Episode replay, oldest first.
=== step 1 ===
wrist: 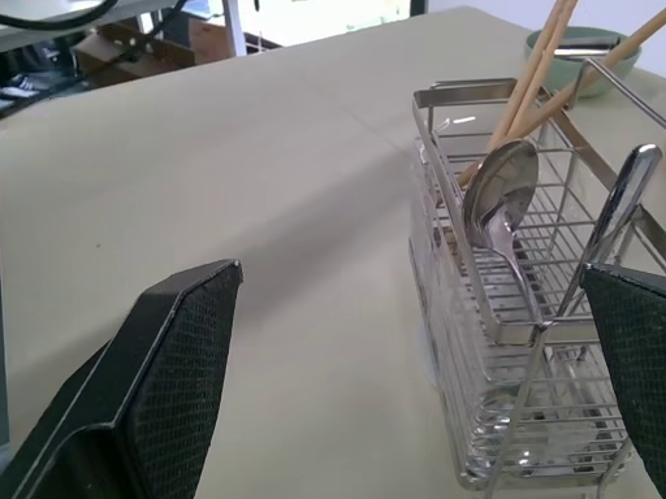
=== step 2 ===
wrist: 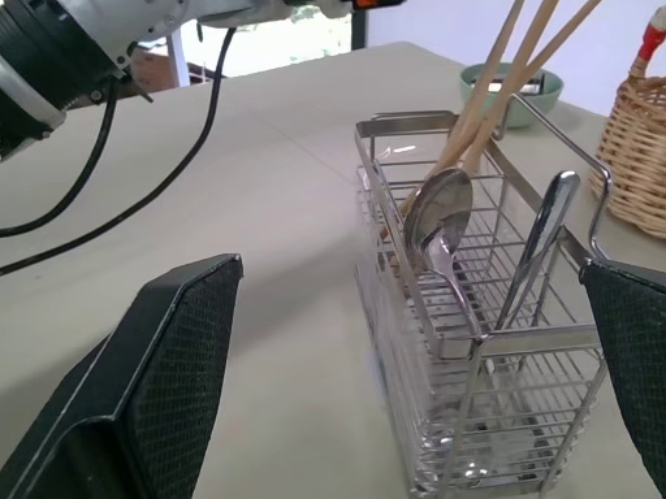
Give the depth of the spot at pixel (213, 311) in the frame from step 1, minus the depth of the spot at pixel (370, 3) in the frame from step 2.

-16.9 centimetres

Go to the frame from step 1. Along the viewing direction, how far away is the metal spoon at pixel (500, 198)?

22.1 centimetres

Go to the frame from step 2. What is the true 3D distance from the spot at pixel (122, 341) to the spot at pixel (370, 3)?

23.9 centimetres

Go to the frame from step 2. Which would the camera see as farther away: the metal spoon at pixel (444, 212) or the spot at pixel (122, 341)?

The metal spoon at pixel (444, 212)

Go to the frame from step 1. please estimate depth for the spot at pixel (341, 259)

41.5 centimetres

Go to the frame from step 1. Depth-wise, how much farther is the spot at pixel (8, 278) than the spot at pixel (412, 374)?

8.9 centimetres

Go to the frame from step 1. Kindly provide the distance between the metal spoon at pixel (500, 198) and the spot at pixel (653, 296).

14.8 centimetres

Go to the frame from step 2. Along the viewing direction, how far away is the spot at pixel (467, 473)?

25.9 centimetres

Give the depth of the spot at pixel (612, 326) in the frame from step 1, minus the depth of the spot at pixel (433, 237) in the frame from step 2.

-15.0 centimetres

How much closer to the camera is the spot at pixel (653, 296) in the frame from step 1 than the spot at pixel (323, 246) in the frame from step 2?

38.5 centimetres

